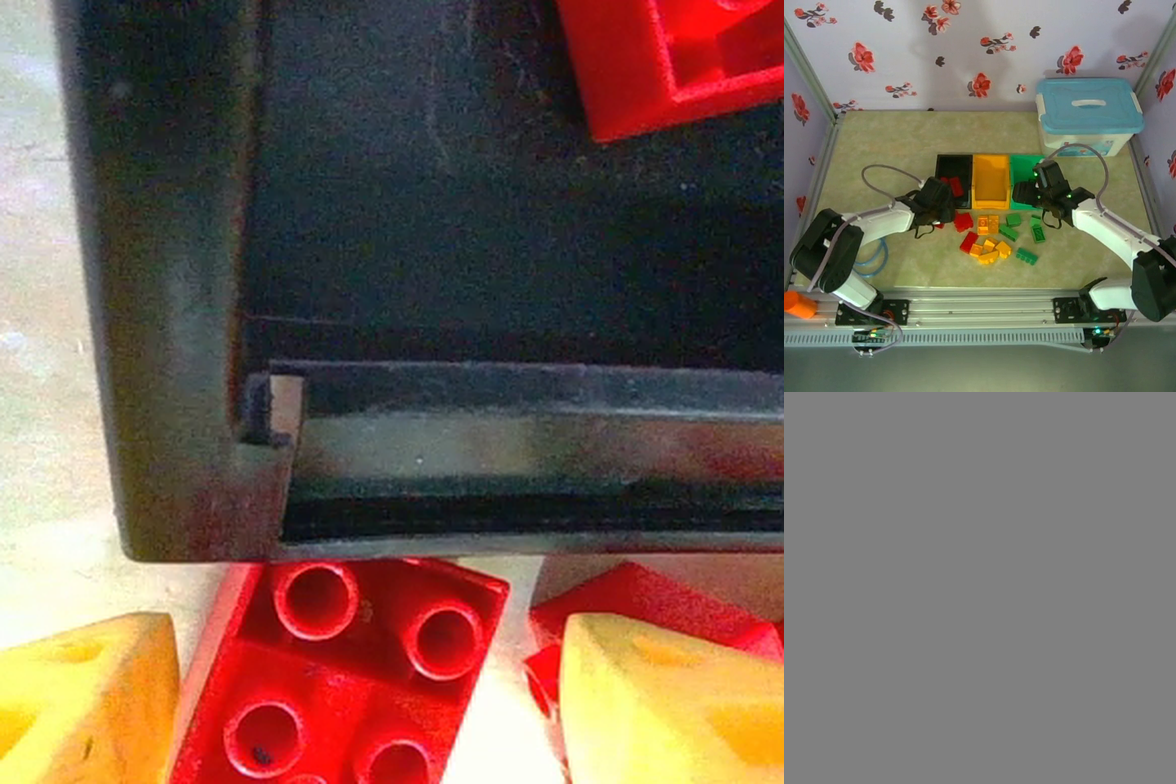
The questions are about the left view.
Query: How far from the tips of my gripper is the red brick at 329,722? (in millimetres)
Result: 14 mm.
